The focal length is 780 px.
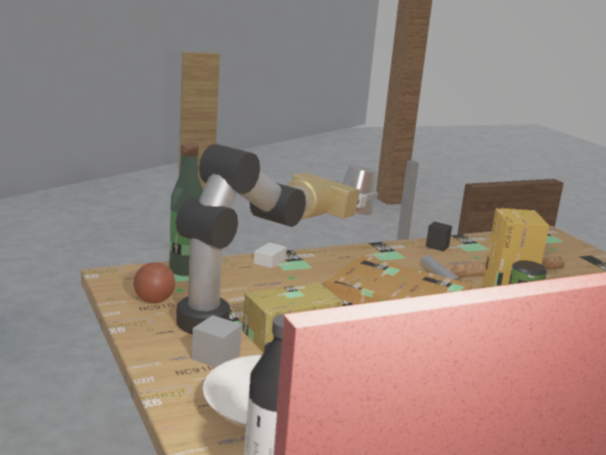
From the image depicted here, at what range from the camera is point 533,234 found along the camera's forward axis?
1.217 m

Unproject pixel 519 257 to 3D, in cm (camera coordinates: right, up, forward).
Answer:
(34.5, -4.8, 123.0)

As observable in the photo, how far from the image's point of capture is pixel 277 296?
117.1cm

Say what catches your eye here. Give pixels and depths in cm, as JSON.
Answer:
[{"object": "block", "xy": [270, 255], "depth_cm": 143.3}, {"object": "book", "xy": [387, 282], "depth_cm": 135.1}, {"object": "cube", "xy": [216, 341], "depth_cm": 107.4}]

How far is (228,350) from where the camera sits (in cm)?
108.9

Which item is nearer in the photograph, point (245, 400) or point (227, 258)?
point (245, 400)

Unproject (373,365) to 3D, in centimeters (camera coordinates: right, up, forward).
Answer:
(5.0, -9.7, 54.8)

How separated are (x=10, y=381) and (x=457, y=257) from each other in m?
1.512

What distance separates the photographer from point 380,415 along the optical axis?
1.860 ft

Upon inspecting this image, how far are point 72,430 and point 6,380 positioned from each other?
0.354m

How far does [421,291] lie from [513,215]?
20.4cm

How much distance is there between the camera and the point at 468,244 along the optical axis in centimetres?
165.0

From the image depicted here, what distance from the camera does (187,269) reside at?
1.373 metres

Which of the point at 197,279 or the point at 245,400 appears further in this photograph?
the point at 197,279

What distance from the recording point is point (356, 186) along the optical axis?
1.515 metres

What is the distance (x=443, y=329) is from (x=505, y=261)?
2.305ft

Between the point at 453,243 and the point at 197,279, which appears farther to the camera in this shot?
the point at 453,243

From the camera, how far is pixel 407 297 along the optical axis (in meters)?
1.299
